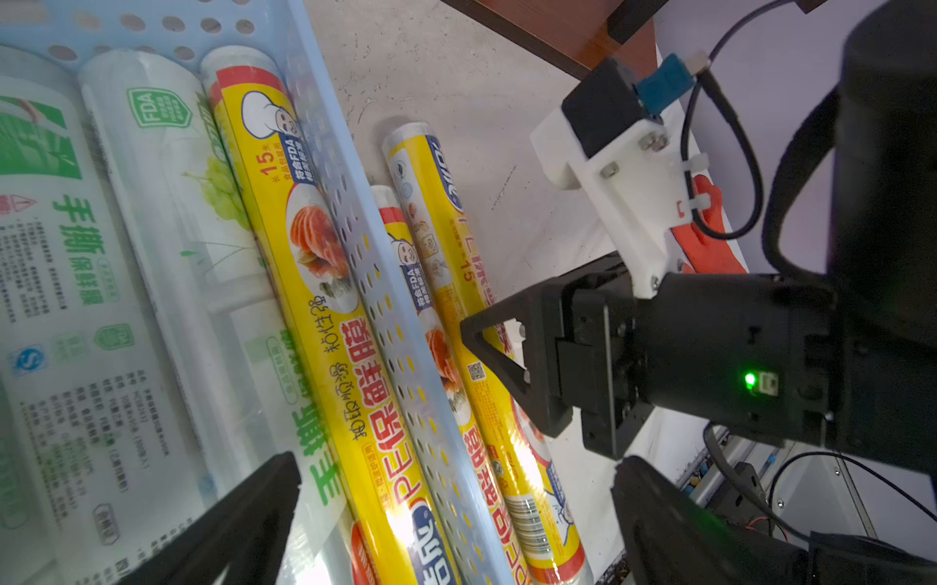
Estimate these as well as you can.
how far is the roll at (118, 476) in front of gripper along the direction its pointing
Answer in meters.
0.017 m
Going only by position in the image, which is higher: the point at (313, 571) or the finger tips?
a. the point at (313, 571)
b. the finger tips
b
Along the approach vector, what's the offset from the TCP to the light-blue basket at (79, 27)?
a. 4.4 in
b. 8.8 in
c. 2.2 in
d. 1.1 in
a
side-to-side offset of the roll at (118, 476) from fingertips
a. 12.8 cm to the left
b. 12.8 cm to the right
a
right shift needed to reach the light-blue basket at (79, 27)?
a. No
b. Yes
a
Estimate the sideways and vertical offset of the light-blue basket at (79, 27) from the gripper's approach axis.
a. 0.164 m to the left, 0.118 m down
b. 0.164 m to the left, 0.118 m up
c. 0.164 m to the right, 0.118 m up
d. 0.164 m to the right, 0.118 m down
b
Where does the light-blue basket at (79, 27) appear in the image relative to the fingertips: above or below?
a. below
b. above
b
